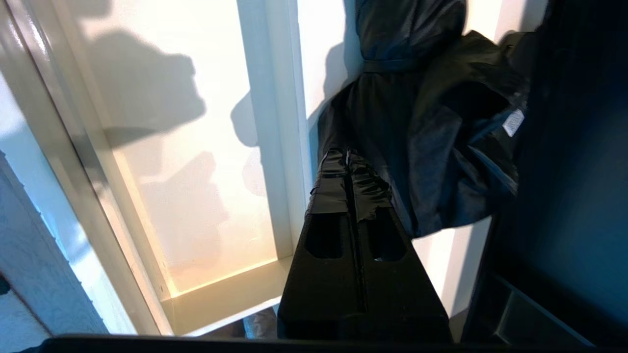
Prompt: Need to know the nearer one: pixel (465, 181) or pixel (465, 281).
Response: Pixel (465, 181).

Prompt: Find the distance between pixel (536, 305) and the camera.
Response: Approx. 51.3 centimeters.

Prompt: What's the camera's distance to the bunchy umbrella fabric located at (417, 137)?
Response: Approx. 20.6 centimeters.

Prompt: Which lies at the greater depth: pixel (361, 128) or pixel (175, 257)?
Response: Pixel (175, 257).

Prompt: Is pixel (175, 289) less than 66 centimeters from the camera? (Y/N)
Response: Y.

